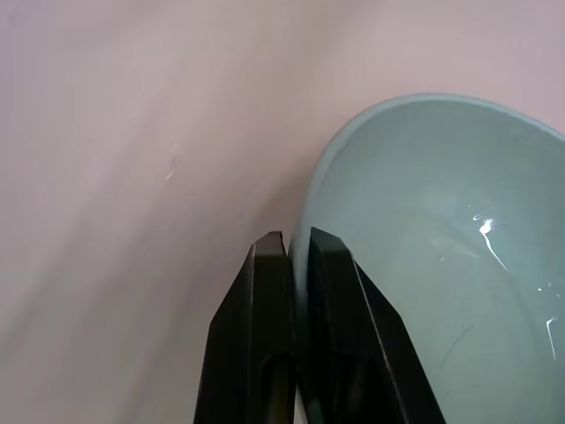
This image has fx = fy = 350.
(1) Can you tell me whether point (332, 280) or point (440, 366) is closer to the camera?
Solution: Point (332, 280) is closer.
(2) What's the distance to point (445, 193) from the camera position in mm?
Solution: Its depth is about 137 millimeters.
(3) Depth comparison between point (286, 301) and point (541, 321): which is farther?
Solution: Point (541, 321), by depth.
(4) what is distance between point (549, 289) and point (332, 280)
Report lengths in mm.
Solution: They're about 123 millimeters apart.
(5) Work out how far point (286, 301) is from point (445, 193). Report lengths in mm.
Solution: About 100 millimeters apart.
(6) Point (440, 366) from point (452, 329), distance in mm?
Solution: 14 millimeters or so.
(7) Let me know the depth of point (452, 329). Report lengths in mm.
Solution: It's 131 millimeters away.
